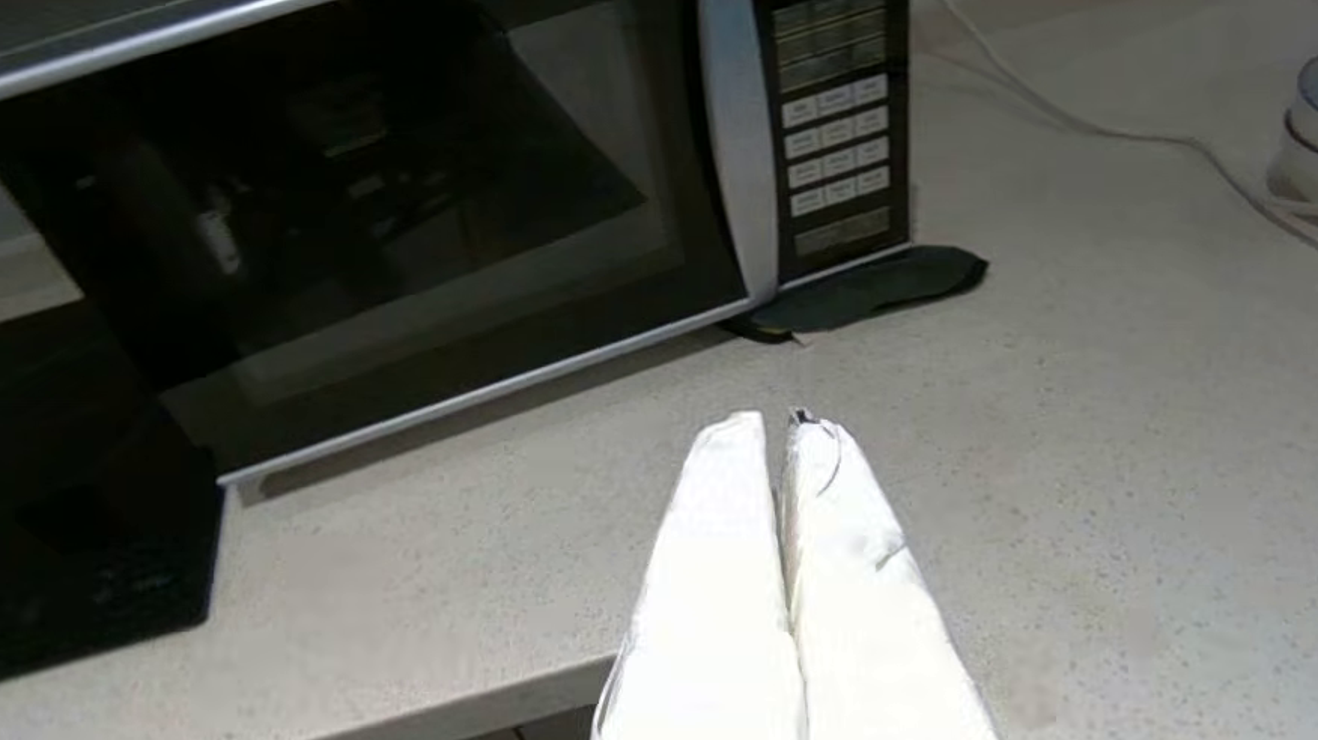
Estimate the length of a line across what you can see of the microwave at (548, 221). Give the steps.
Physical span ≈ 51.1 cm
Endpoints: (29, 221), (908, 221)
Span in pixels = 908 - 29 = 879 px
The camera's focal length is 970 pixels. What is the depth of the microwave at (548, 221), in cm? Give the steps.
Depth = focal length · physical span / span in pixels = 970 · 51.1 / 879 = 56.4 cm
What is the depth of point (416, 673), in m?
0.531
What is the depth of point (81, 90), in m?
0.443
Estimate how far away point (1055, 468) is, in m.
0.538
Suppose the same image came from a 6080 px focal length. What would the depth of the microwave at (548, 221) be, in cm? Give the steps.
Depth = focal length · physical span / span in pixels = 6080 · 51.1 / 879 = 353.5 cm
